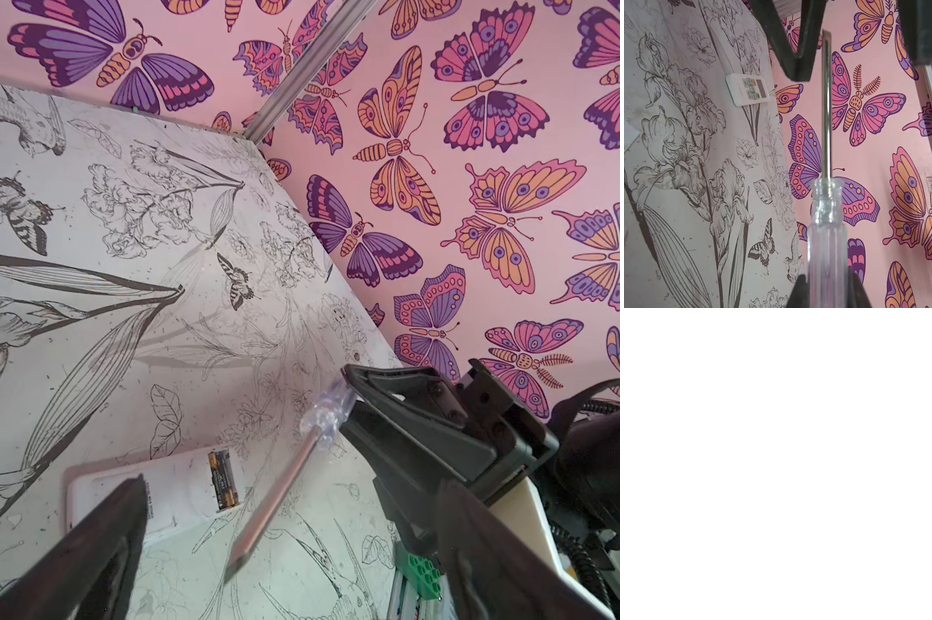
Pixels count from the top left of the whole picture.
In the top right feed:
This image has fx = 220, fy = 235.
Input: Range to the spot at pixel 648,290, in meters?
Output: I'd estimate 0.233 meters.
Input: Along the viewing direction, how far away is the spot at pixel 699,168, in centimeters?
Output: The spot at pixel 699,168 sits about 32.3 centimeters away.
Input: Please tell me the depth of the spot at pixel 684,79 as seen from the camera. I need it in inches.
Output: Depth: 13.4 inches.
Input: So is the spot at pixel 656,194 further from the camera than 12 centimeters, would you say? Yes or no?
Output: Yes
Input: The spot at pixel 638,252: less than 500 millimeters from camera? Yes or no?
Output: Yes
